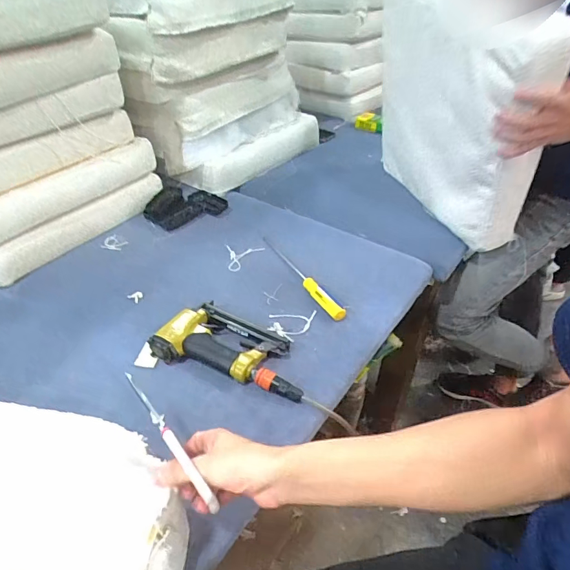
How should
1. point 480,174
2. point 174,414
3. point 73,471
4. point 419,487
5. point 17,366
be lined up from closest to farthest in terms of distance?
1. point 419,487
2. point 73,471
3. point 174,414
4. point 17,366
5. point 480,174

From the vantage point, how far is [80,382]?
0.682 meters

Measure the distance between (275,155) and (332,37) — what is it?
642mm

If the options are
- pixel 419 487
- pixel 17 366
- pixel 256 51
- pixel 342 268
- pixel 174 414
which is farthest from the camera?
pixel 256 51

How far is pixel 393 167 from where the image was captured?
116.3 centimetres

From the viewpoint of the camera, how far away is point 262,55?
124.8 cm

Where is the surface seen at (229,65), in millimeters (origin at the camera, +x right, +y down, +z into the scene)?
(-145, -568, 1099)

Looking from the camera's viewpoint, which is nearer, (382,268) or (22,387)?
(22,387)

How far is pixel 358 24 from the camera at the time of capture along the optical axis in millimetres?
1518

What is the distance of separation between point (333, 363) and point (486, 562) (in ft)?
1.151

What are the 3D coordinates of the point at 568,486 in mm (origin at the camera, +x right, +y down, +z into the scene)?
(251, 179, 376)

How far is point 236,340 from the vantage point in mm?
718

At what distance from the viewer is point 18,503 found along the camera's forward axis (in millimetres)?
462

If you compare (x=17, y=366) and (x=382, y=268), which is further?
(x=382, y=268)

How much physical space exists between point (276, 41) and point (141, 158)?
1.843 feet

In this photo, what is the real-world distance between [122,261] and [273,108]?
719mm

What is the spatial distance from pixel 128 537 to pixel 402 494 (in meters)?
0.277

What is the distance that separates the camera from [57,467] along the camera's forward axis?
0.483m

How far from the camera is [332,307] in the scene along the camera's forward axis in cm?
77.0

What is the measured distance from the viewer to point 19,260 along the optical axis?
2.839 feet

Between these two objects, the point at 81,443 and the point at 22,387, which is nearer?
the point at 81,443

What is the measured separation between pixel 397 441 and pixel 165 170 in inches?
38.27

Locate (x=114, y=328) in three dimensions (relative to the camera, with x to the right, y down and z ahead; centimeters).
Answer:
(-31.2, 8.0, 77.6)
